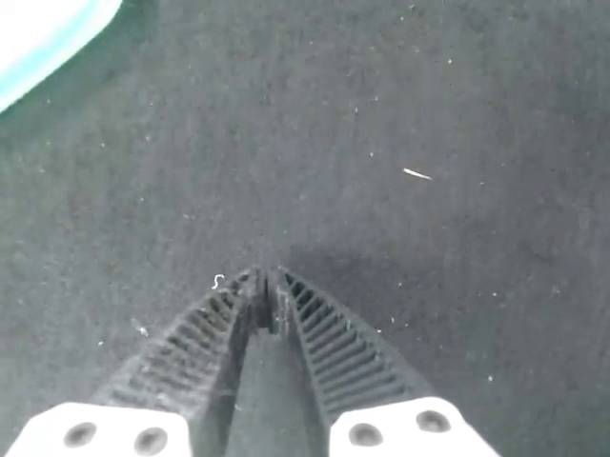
Q: Estimate the real-world distance between the point at (x=380, y=137) and the point at (x=602, y=203). [cm]
A: About 7.5 cm
Q: Estimate the real-world distance between the point at (x=30, y=101) and the point at (x=135, y=297). [cm]
A: About 7.4 cm
Q: Estimate the real-world distance between the point at (x=72, y=50) and the point at (x=545, y=323). [cm]
A: About 17.6 cm
Q: Please report the distance between the lens and the point at (x=135, y=297). [cm]
A: About 13.8 cm
Q: What's the camera's distance to the point at (x=602, y=203) in cm?
A: About 14.1 cm
Q: please estimate depth for the point at (x=545, y=323)
[cm]
A: About 14.0 cm
Q: The point at (x=30, y=101) — depth in cm?
A: About 14.3 cm
Q: For this image, is the point at (x=380, y=137) less than 30 cm away from the camera? Return a boolean.
A: True
